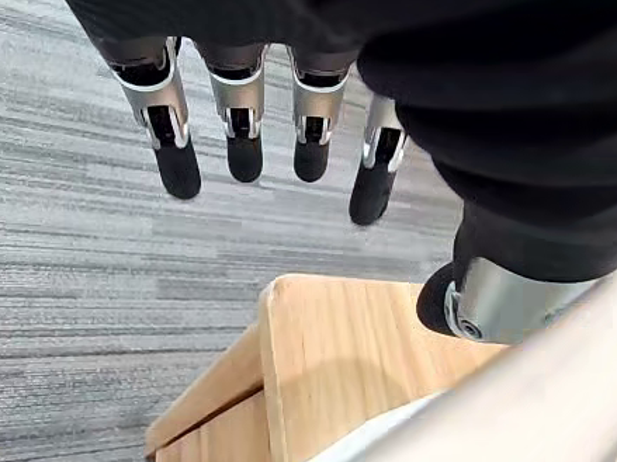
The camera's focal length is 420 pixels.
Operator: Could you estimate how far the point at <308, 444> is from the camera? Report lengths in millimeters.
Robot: around 211 millimeters
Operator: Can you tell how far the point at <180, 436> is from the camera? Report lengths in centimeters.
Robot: around 43.3 centimeters
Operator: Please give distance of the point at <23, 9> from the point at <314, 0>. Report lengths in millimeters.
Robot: around 1070 millimeters
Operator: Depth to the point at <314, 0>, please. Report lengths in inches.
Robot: around 2.4 inches
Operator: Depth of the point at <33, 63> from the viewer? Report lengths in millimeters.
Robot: around 818 millimeters
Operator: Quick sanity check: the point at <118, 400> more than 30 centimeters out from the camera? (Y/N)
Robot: Y
